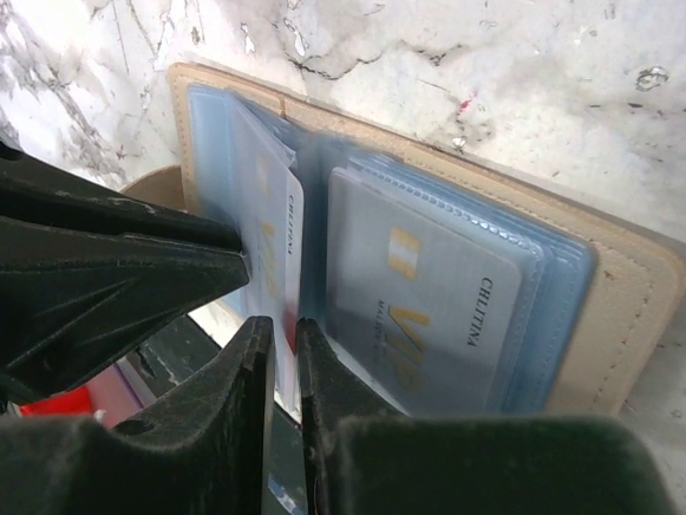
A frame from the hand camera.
* **distance camera to the point at [598, 100]:** 0.09 meters
* **depth to the point at [500, 11]:** 0.09 meters
* **depth to the point at [485, 34]:** 0.10 meters
